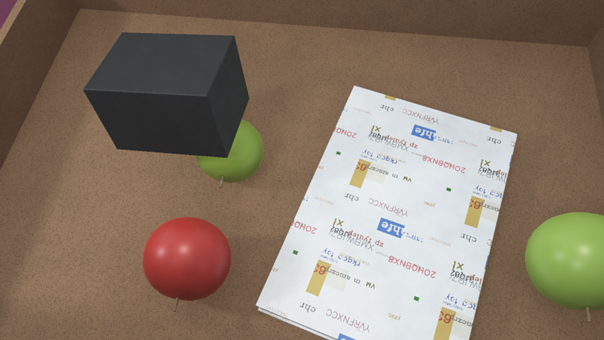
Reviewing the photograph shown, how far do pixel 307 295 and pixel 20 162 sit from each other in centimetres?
31.5

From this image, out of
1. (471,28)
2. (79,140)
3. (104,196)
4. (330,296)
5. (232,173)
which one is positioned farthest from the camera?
(471,28)

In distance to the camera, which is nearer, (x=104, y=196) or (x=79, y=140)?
(x=104, y=196)

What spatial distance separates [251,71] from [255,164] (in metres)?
0.141

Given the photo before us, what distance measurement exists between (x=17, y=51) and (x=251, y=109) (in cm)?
23.8

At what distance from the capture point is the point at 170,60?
0.378 m

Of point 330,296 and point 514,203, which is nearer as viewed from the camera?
point 330,296

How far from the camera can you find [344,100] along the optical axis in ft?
1.672

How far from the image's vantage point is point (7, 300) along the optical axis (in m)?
0.417

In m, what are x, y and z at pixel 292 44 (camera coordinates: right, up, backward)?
(-0.011, 0.140, -0.549)

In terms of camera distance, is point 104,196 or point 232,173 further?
point 104,196

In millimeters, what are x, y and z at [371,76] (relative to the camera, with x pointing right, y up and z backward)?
(74, 100, -524)

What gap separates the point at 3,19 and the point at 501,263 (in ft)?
5.422

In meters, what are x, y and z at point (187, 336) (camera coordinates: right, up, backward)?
(-0.093, -0.135, -0.398)

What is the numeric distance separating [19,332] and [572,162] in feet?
1.684

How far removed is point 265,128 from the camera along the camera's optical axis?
49.5 centimetres

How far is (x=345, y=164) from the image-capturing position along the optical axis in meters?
0.452

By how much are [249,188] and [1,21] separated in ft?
4.789

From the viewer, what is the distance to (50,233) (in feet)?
1.465

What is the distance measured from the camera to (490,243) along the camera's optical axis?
16.19 inches

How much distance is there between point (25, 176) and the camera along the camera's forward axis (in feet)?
1.563

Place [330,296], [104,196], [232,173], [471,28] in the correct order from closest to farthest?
[330,296], [232,173], [104,196], [471,28]

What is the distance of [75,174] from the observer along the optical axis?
1.561 ft
